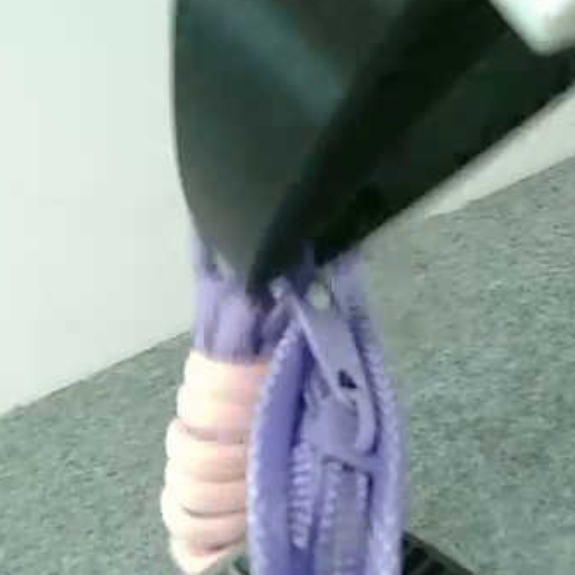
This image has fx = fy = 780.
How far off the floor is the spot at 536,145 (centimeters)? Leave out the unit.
2
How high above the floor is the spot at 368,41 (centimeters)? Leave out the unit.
25
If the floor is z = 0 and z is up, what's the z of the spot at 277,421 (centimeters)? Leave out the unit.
20
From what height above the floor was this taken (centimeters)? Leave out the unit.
27
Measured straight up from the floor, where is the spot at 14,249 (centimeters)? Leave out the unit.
9
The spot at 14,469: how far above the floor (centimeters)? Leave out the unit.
0
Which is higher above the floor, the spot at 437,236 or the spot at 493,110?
spot at 493,110
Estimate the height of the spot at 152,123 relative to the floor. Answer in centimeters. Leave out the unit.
13
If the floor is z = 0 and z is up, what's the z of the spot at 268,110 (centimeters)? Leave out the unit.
25
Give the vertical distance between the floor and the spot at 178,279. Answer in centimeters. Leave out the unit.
4
